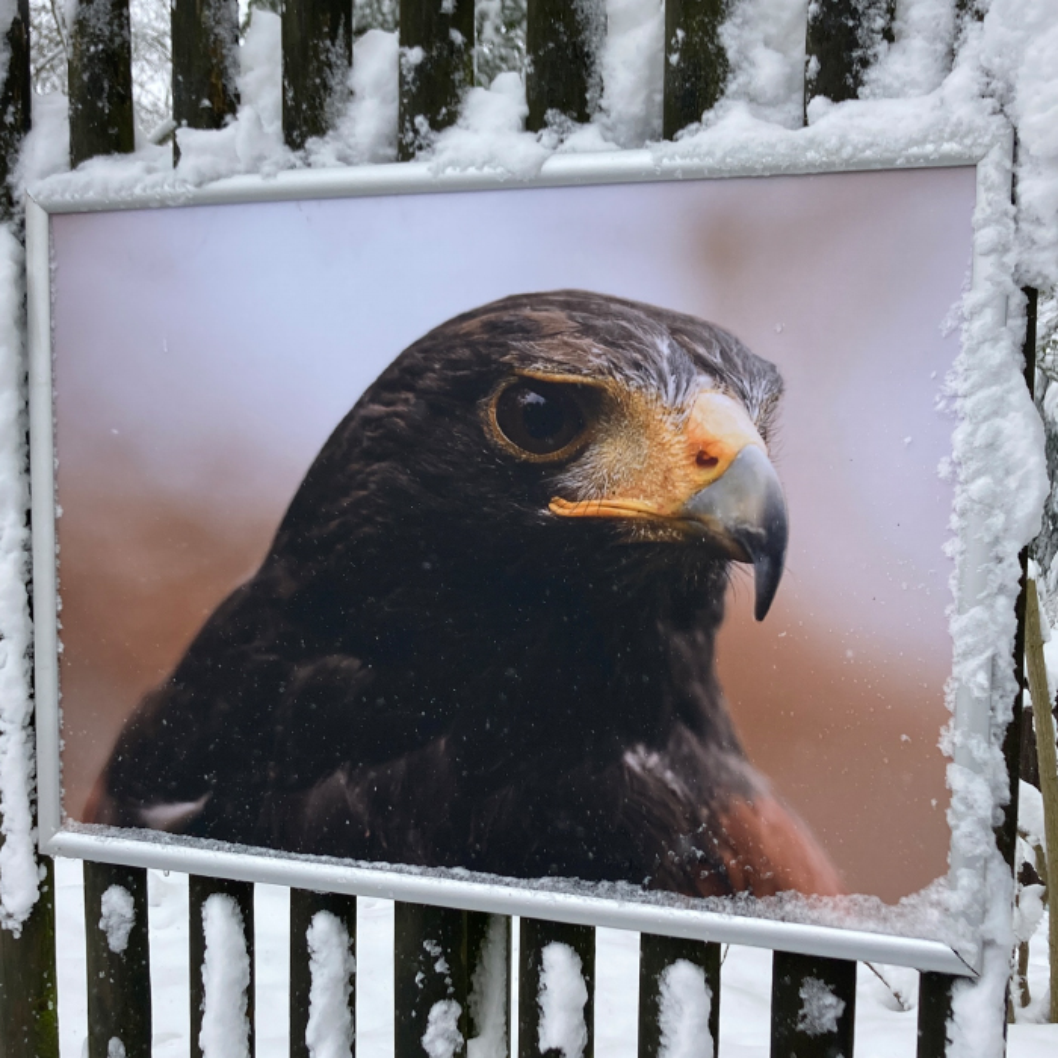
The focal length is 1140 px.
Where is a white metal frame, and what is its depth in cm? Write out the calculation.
Pixel: (381, 874)
Edges: (26, 232), (971, 972)
Size in the image = sqrt((971 - 26)**2 + (972 - 232)**2) = 1200 px
Real size ~ 109.1 cm
Distance = focal length * real size / size in the image = 1140 * 109.1 / 1200 = 103.6 cm
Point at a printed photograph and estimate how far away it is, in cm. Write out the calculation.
Pixel: (522, 531)
Edges: (61, 516), (945, 538)
Size in the image = sqrt((945 - 61)**2 + (538 - 516)**2) = 884 px
Real size ~ 77.7 cm
Distance = focal length * real size / size in the image = 1140 * 77.7 / 884 = 100.2 cm
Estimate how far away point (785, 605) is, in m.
0.95
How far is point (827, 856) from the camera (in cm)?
95.7
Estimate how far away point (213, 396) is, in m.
1.07
